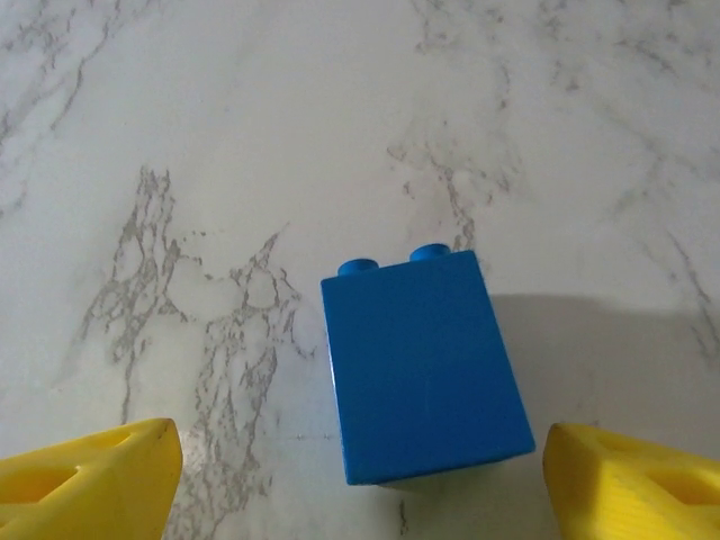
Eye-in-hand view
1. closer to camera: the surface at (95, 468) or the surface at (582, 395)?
the surface at (95, 468)
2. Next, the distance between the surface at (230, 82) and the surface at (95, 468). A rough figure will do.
14 cm
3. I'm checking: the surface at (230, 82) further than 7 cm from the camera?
yes
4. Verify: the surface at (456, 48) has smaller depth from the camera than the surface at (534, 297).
no
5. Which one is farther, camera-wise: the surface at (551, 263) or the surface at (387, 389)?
the surface at (551, 263)
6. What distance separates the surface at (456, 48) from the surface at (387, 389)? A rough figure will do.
13 cm
